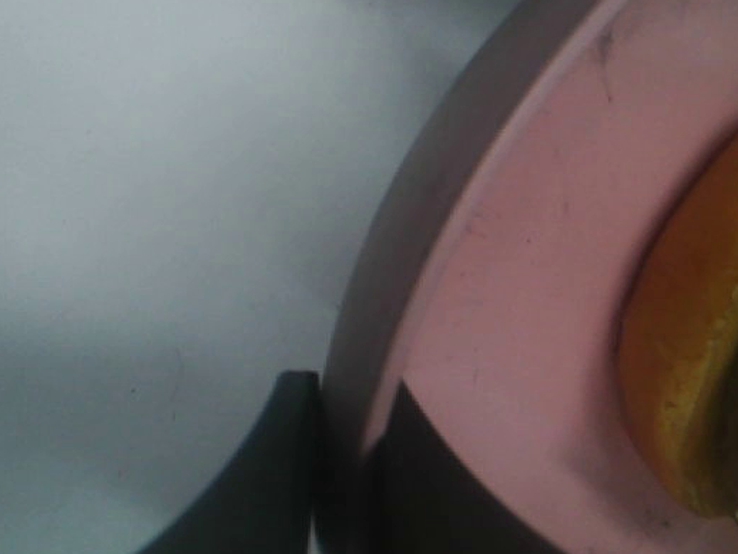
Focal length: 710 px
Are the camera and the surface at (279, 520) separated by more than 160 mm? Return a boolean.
false
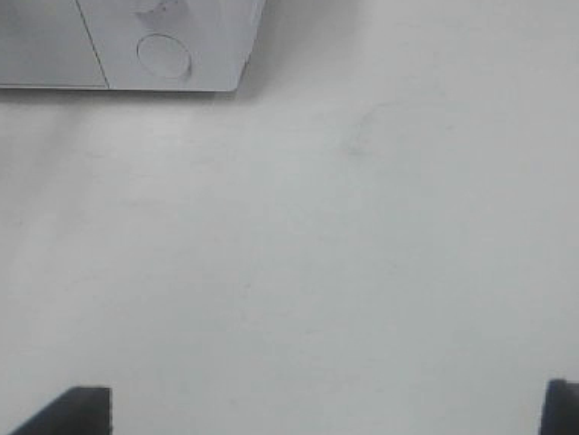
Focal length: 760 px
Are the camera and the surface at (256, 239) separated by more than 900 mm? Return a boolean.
false
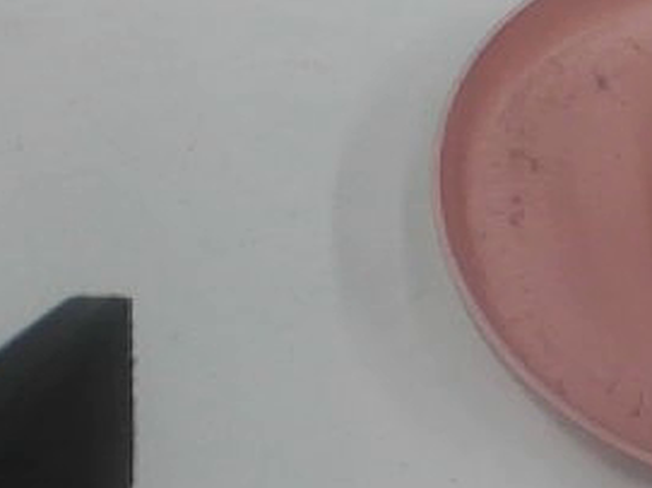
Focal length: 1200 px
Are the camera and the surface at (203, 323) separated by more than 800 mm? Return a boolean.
false
